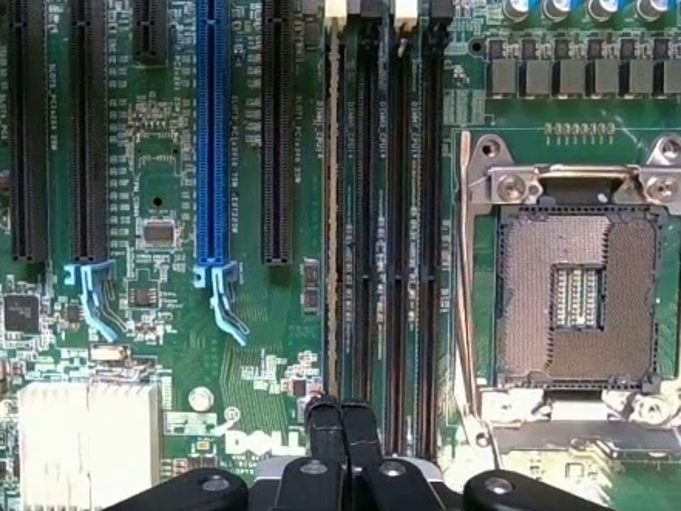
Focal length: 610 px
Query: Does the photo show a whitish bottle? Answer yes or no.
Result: No
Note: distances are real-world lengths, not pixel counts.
Query: What is the Euclidean distance between the spot at <413, 402> and the spot at <6, 324>?
Result: 5.4 inches
